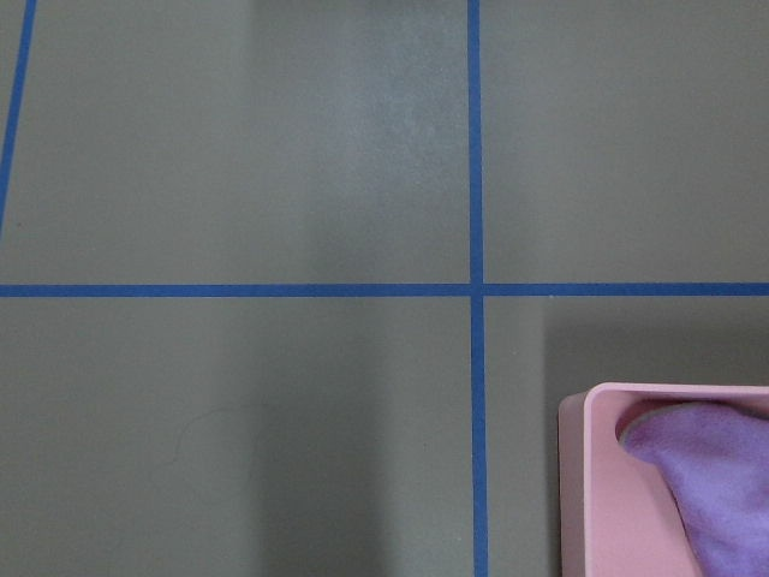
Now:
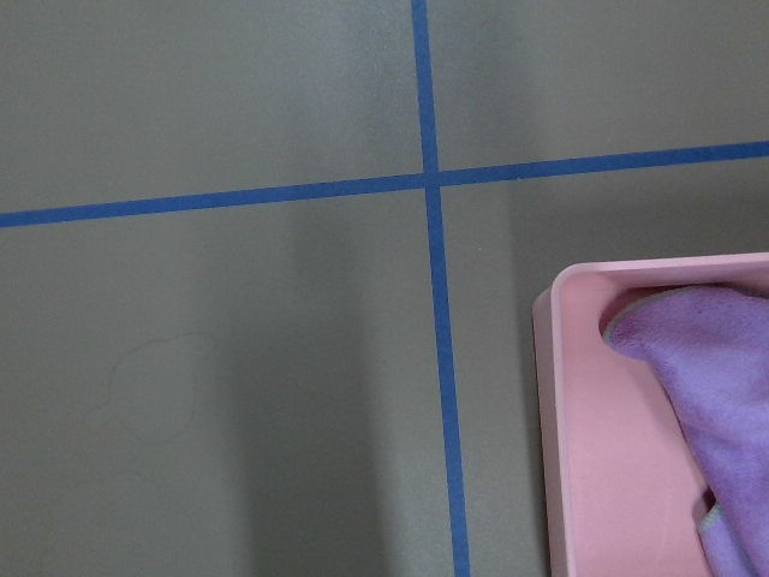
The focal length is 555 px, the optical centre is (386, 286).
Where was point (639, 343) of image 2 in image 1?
[651, 449]
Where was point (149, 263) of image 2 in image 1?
[225, 340]
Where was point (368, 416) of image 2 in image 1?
[407, 494]
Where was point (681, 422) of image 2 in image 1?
[685, 523]
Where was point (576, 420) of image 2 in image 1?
[592, 513]
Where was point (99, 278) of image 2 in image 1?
[179, 349]
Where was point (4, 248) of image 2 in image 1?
[98, 315]
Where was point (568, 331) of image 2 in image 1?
[589, 432]
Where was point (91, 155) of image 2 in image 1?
[185, 242]
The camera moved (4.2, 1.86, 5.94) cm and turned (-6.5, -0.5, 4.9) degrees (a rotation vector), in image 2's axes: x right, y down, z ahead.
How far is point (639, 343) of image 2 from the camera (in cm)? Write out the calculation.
Match in image 1: (651, 449)
Lens distortion: small
Corrected for the turn = (651, 449) rotated by (6.5, 0.5, -4.9) degrees = (661, 360)
Parallax in x = 661 - 639 = 22 px
Pixels from centre = 661 - 386 = 275 px
Depth = (focal length · move right - pixels from centre · move ahead) / parallax = (555 · 4.2 - 275 · 5.94) / 22 = (2331 - 1633.5) / 22 = 697.5 / 22 = 31.7 cm
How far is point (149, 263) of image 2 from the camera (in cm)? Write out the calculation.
Match in image 1: (225, 340)
Lens distortion: small
Corrected for the turn = (225, 340) rotated by (6.5, 0.5, -4.9) degrees = (234, 290)
Parallax in x = 234 - 149 = 85 px
Pixels from centre = 234 - 386 = -152 px
Depth = (focal length · move right - pixels from centre · move ahead) / parallax = (555 · 4.2 - (-152) · 5.94) / 85 = (2331 - (-902.88)) / 85 = 3233.88 / 85 = 38.0 cm
